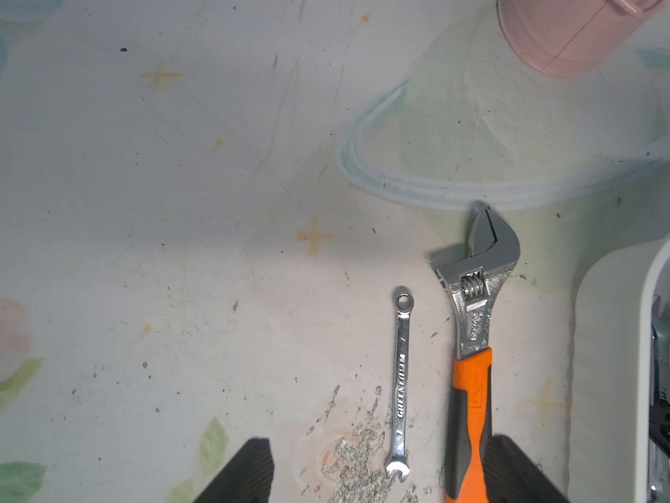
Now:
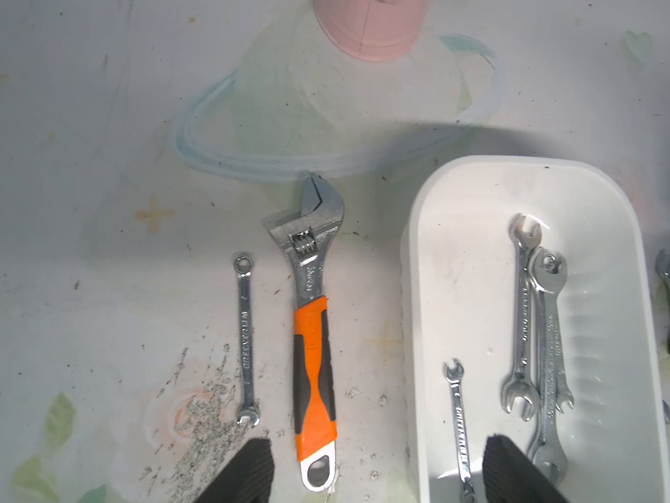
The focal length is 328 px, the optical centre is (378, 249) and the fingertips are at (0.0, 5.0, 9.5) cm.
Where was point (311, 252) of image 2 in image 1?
[480, 297]
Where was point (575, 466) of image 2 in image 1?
out of view
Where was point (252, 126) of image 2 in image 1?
[420, 145]
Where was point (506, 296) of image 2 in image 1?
out of view
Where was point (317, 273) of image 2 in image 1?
[484, 321]
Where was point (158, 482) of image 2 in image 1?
out of view
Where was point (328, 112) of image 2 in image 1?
[503, 134]
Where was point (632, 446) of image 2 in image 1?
out of view
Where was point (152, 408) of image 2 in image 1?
[301, 446]
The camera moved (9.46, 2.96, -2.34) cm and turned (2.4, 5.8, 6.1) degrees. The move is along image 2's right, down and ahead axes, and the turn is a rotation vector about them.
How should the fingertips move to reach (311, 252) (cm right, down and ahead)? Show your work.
Match in image 1: (480, 297)
Lens distortion: small
With the camera's turn undone = (480, 297) rotated by (-2.4, -5.8, -6.1) degrees = (450, 300)
Disparity in x = 450 - 311 = 139 px
Pixels from centre = 450 - 378 = 72 px
Depth = (focal length * move right - pixels from centre * move ahead) / disparity = (328 * 9.46 - 72 * (-2.34)) / 139 = (3102.88 - (-168.48)) / 139 = 3271.36 / 139 = 23.5 cm
Right of the camera = (x - centre x) * depth / focal length = (311 - 378) * 23.5 / 328 = -4.8 cm
Down from the camera = (y - centre y) * depth / focal length = (252 - 249) * 23.5 / 328 = 0.2 cm
From the fingertips = (right, down, depth) - fingertips = (-4.8, 0.2, 23.5) - (0.0, 5.0, 9.5) = (-4.8, -4.8, 14.0) cm
If I closed now, would that point be between the fingertips? no
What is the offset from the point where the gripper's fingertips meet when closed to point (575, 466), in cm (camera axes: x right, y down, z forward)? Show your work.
Match in image 1: out of view, so can't triangulate
Depth ~ 25.8 cm
Right of the camera ~ 15.5 cm
Down from the camera ~ 16.0 cm
From the fingertips = (right, down, depth) - fingertips = (15.5, 16.0, 25.8) - (0.0, 5.0, 9.5) = (15.5, 11.0, 16.3) cm
If I closed now, would that point be between the fingertips? no
